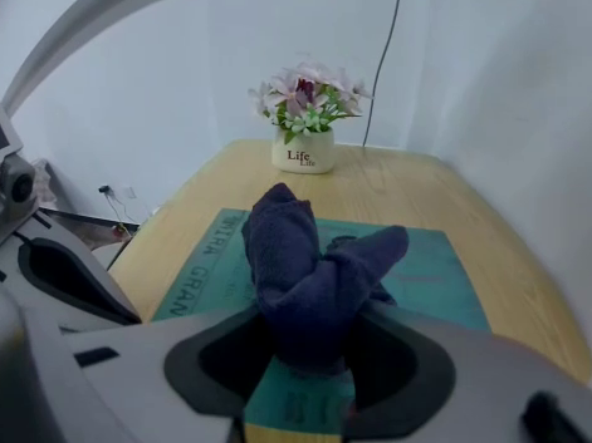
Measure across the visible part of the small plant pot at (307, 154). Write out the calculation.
True span ≈ 11.8 cm
Opposite edges: (272, 151), (334, 151)
Apparent span = 334 - 272 = 62 px
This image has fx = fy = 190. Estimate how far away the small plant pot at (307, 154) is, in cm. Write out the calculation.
Distance from the camera = focal length * true span / apparent span = 190 * 11.8 / 62 = 36.2 cm
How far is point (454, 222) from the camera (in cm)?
25.9
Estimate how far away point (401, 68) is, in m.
0.468
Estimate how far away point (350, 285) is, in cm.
8.8
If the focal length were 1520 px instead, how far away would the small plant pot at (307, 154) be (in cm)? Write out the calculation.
Distance from the camera = focal length * true span / apparent span = 1520 * 11.8 / 62 = 289.3 cm
